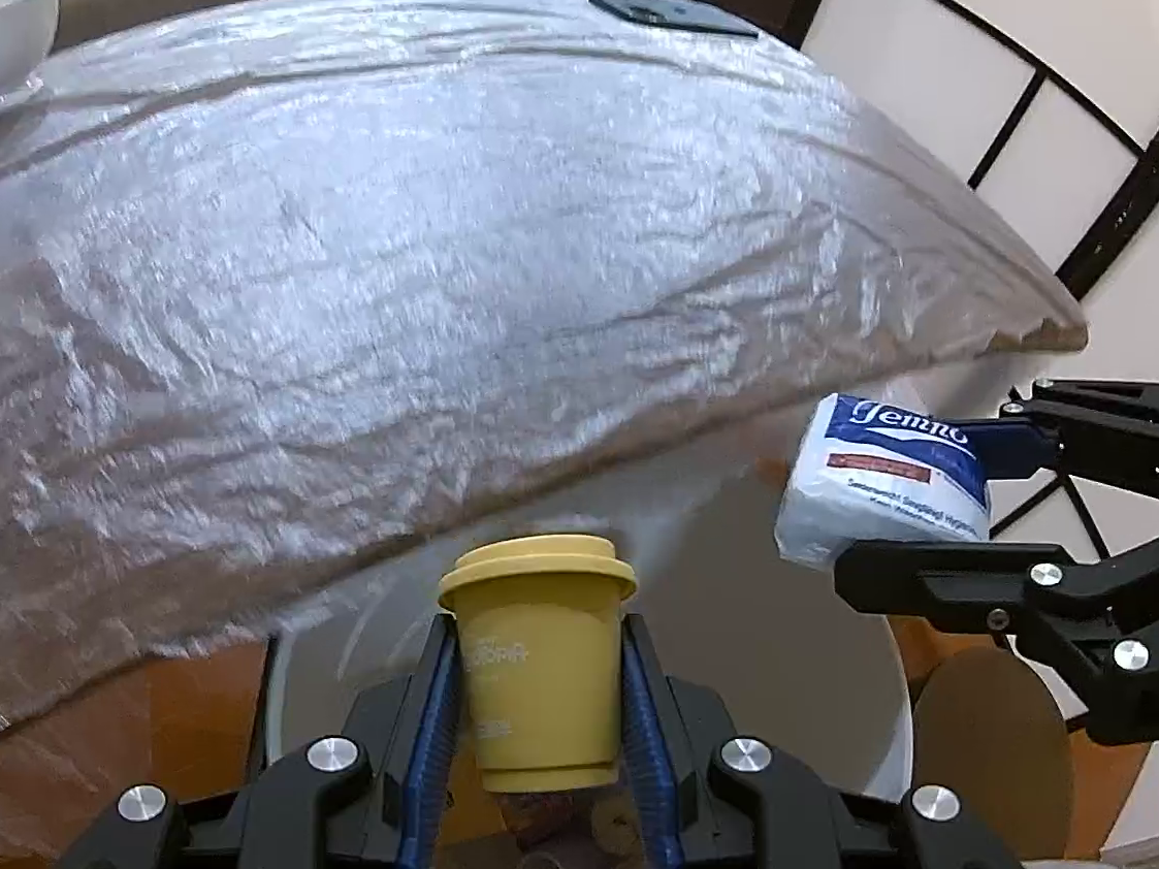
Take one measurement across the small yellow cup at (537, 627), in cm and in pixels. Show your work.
True size: about 4.4 cm
Endpoints: (535, 536), (543, 791)
Apparent size = sqrt((543 - 535)^2 + (791 - 536)^2) = 255 px
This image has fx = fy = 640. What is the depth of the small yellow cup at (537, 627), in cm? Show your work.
Distance from the camera = focal length * true size / apparent size = 640 * 4.4 / 255 = 11.0 cm
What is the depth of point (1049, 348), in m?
0.243
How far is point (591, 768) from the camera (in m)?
0.100
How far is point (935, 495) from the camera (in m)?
0.120
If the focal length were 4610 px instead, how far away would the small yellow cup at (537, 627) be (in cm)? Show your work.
Distance from the camera = focal length * true size / apparent size = 4610 * 4.4 / 255 = 79.5 cm
